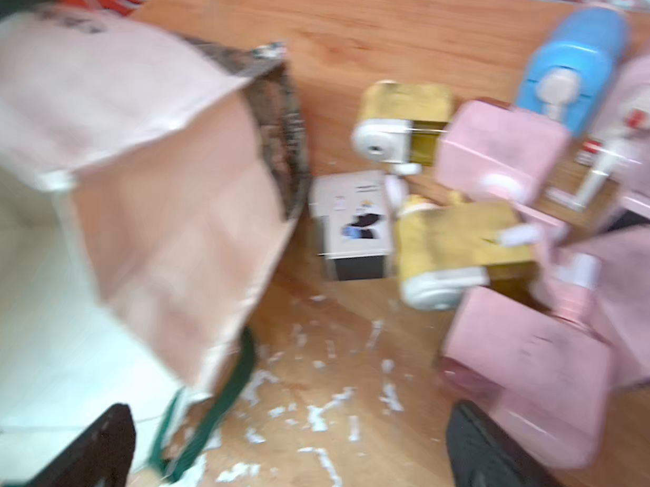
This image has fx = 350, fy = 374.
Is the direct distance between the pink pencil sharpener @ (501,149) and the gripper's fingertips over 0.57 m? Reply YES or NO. NO
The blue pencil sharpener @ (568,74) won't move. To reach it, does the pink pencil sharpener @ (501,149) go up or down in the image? Up
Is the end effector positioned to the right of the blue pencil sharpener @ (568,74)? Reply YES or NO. NO
